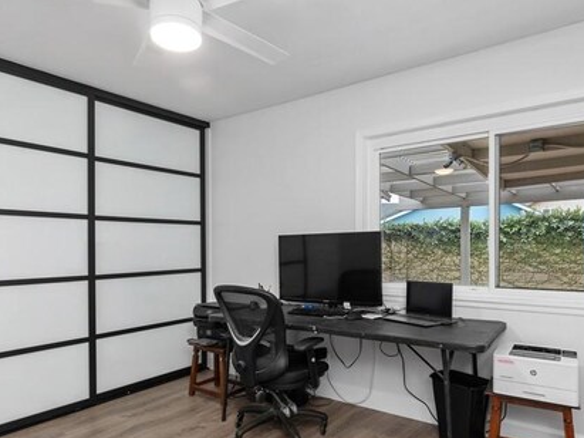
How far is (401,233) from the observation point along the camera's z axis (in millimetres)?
3345

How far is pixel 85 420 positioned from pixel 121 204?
1750 millimetres

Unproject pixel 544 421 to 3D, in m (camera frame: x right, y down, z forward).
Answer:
(1.57, 1.25, 2.43)

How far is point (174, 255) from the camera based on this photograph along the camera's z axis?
13.4 ft

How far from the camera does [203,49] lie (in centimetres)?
284

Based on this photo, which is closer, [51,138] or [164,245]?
[51,138]

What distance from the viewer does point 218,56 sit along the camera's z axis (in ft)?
9.63

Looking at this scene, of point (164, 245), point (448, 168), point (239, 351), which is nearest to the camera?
point (239, 351)

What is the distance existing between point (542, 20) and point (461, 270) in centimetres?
165

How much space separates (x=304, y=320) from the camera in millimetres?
2768

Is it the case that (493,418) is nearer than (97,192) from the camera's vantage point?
Yes

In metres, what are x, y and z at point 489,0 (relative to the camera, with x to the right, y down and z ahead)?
(1.07, -1.17, 2.29)

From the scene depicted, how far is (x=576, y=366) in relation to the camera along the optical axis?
201 centimetres

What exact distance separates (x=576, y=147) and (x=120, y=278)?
361cm

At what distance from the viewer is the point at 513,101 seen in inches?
106

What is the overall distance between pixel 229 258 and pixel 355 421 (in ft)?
6.62

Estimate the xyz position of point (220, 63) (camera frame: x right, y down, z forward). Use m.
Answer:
(-0.50, -1.10, 3.04)

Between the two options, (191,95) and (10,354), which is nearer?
(10,354)

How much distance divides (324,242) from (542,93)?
173cm

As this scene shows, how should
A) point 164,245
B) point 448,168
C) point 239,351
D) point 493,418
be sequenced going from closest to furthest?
1. point 493,418
2. point 239,351
3. point 448,168
4. point 164,245

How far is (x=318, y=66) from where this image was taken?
10.2ft

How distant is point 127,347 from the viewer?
3602 mm

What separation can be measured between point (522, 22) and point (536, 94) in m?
0.44
